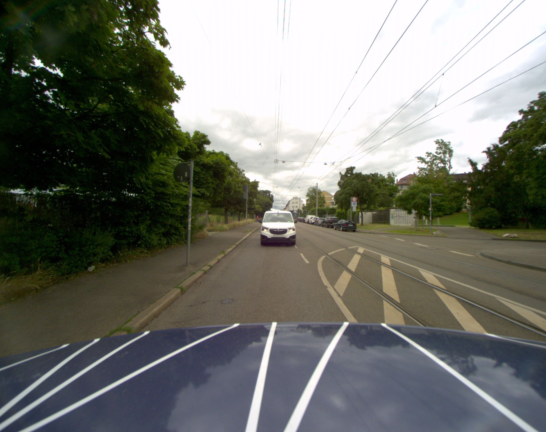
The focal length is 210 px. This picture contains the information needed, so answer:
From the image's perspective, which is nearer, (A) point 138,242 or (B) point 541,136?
(A) point 138,242

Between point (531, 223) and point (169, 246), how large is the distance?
108ft

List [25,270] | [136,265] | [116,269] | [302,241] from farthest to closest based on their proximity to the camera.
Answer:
[302,241] → [136,265] → [116,269] → [25,270]

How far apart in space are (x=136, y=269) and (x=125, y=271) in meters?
0.29

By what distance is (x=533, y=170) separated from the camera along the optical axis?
17.6 m

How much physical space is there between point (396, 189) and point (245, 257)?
269ft

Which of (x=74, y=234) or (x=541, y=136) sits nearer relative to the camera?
(x=74, y=234)

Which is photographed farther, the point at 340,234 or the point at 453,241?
the point at 340,234

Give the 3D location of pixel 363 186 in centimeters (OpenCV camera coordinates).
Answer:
(1459, -466, 3395)

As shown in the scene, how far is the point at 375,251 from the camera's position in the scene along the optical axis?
33.0 ft

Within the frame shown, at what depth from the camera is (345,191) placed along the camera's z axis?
102ft

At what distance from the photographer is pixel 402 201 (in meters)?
22.2

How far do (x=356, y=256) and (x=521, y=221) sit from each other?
27011 millimetres

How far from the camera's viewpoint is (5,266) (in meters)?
4.31

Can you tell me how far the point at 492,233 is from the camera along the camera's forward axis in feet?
63.9

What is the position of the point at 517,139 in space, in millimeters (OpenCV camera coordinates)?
(20613, -6436, 17707)

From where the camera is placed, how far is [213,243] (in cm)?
1122

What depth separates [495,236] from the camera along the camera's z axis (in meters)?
17.6

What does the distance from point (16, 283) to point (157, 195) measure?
3.46 m

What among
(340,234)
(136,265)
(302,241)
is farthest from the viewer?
(340,234)

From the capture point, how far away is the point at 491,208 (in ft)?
75.0

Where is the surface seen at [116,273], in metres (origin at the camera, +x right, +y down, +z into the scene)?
(-4.00, 1.47, 5.47)

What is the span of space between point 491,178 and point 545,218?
563 centimetres
